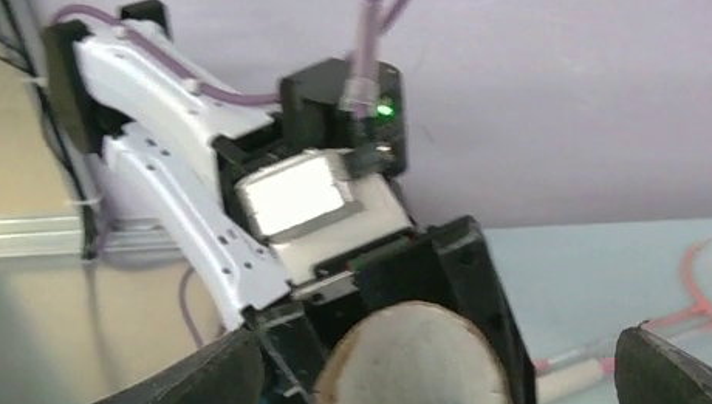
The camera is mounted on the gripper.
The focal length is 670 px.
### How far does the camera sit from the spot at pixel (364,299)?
29.9cm

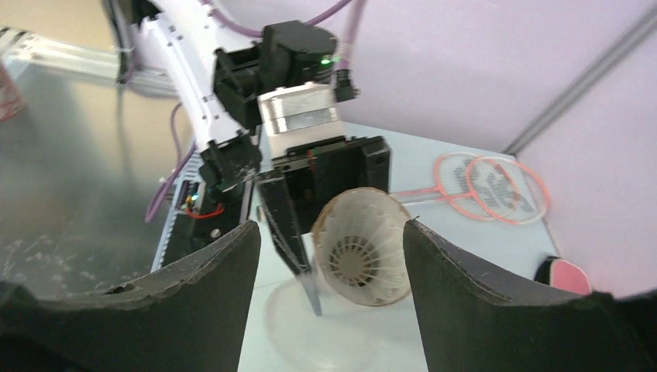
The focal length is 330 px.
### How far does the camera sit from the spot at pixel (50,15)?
75.7cm

